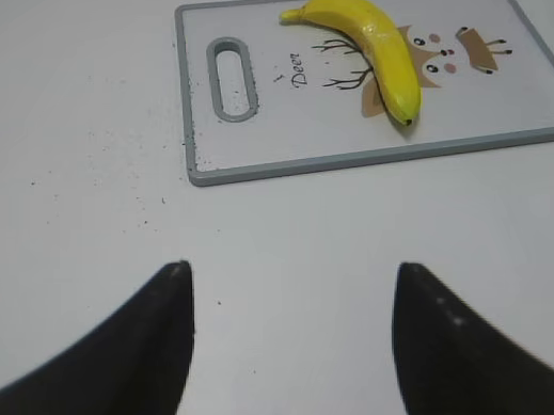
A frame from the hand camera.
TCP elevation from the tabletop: 247 mm
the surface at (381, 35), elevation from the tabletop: 34 mm
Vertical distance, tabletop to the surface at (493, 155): 0 mm
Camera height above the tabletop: 363 mm
